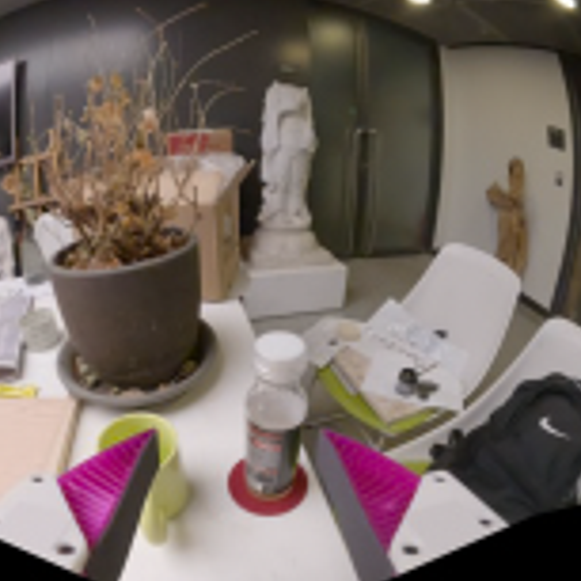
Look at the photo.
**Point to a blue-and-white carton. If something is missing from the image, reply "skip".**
skip

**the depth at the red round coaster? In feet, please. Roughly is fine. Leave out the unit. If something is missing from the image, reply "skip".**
1

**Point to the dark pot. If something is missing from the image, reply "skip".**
[131, 313]

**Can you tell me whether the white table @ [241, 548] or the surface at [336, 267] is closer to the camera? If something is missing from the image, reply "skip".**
white table @ [241, 548]

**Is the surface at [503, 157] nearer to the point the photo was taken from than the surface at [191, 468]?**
no

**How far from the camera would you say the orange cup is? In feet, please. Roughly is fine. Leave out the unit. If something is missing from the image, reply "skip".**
skip

